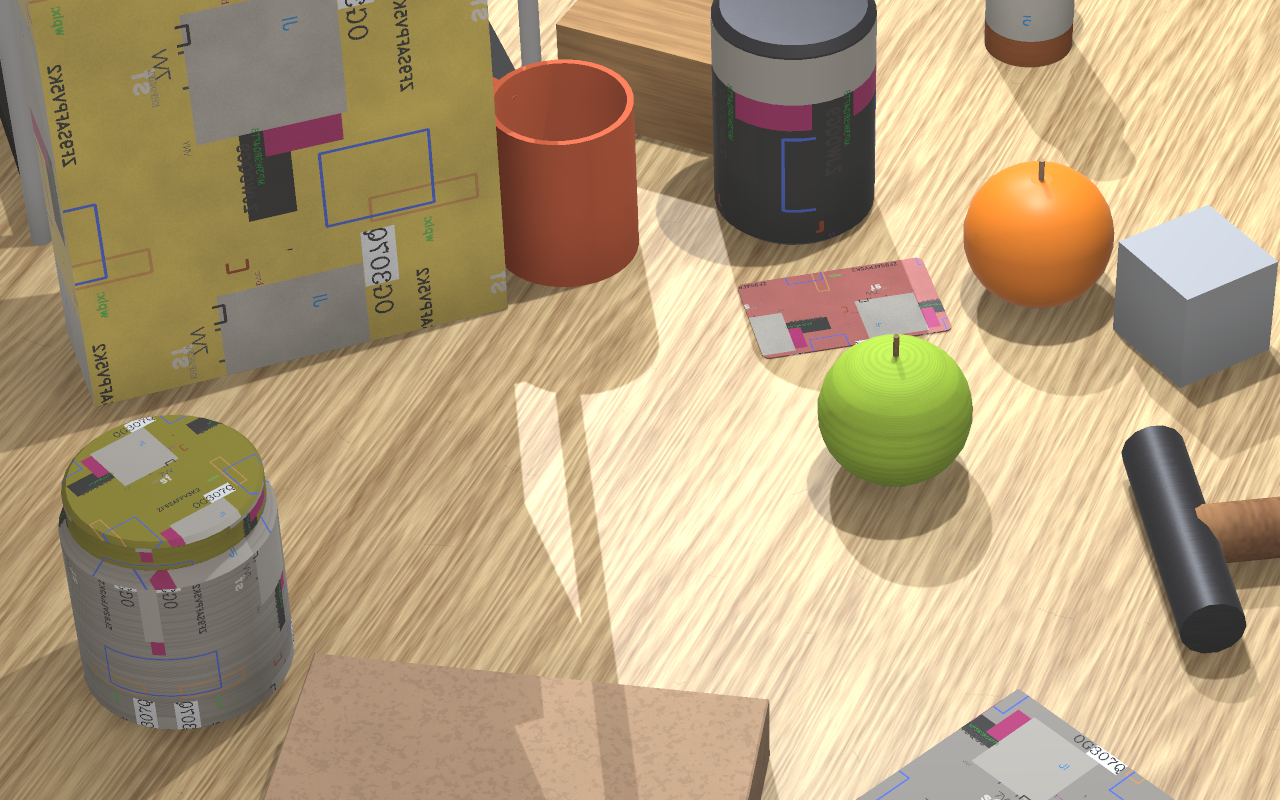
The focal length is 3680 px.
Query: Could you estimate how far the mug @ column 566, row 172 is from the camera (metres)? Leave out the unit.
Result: 1.62
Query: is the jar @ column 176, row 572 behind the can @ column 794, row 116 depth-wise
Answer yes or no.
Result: no
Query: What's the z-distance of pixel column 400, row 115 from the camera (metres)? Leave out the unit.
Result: 1.56
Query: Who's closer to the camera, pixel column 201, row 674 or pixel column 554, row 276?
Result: pixel column 201, row 674
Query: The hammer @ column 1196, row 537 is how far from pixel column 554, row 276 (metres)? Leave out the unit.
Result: 0.34
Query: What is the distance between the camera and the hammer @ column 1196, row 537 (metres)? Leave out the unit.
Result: 1.48
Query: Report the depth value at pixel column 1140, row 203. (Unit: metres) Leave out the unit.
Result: 1.70
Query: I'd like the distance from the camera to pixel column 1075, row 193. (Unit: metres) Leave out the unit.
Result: 1.61
